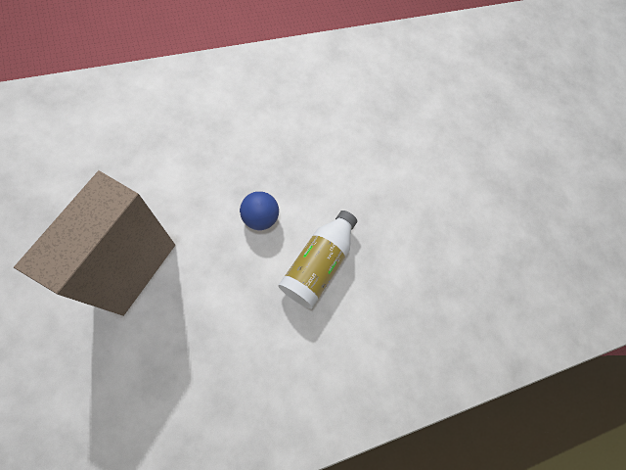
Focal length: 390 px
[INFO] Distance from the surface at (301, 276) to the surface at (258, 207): 113mm
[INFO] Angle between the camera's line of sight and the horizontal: 71 degrees
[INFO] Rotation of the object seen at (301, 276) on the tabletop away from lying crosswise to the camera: 57 degrees
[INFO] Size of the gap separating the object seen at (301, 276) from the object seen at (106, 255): 159mm
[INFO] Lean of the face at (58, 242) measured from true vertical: 90 degrees
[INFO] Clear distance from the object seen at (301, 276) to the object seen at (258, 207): 56mm
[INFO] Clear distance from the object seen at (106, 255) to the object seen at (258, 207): 99mm
